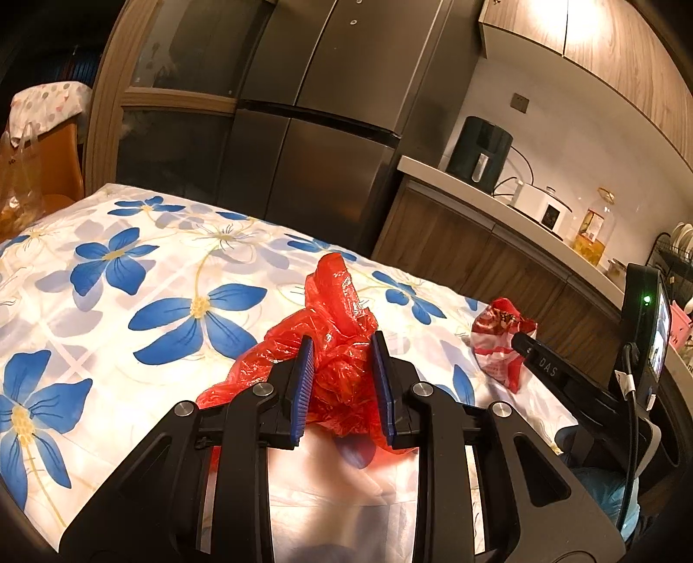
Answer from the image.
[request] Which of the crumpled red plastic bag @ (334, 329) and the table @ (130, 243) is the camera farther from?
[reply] The more distant is the table.
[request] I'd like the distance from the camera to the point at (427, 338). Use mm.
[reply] Roughly 237 millimeters from the viewpoint.
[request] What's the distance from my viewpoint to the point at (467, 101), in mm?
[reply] The camera is 988 millimeters from the point at (467, 101).
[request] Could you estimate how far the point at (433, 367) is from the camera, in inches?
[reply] Roughly 8.0 inches.
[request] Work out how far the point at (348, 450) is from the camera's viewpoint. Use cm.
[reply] About 12.1 centimeters from the camera.
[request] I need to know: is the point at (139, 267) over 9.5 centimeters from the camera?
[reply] yes
